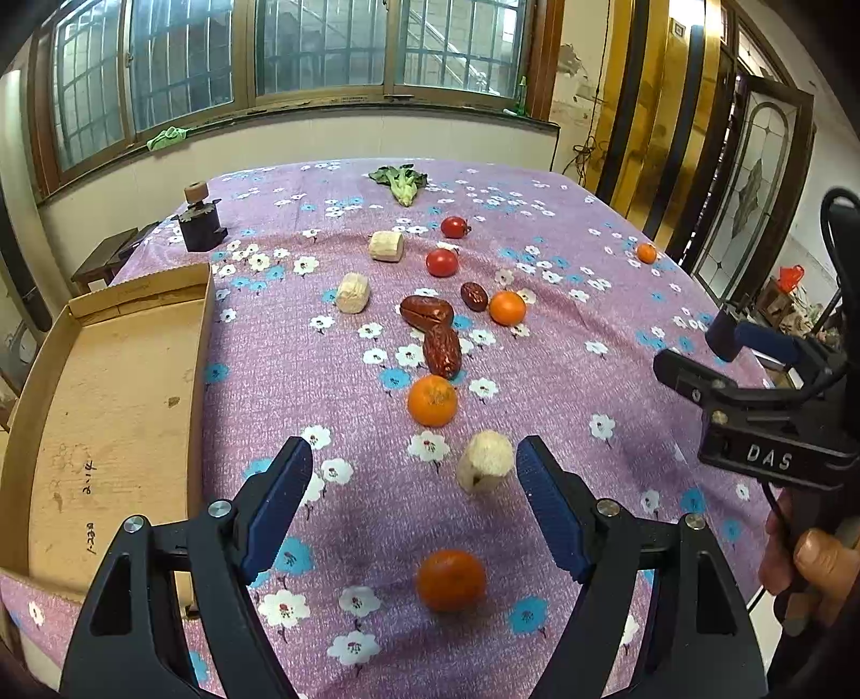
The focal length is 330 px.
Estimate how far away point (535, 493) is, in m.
0.09
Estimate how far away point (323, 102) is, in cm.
103.7
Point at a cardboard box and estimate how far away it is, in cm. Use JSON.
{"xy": [141, 452], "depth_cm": 16.8}
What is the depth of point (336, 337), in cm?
26.9
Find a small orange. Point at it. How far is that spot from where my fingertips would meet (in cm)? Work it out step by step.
Where the fingertips would meet: at (413, 439), depth: about 13.1 cm
Small orange: at (506, 307), depth: about 27.9 cm
Forward = object depth - fingertip depth = 27.9 - 13.1 = 14.8 cm
Right of the fingertips: about 8.0 cm
Down from the fingertips: about -7.4 cm
Distance = sqrt(forward^2 + right^2 + down^2) = sqrt(14.8^2 + 8.0^2 + (-7.4)^2) = 18.4 cm
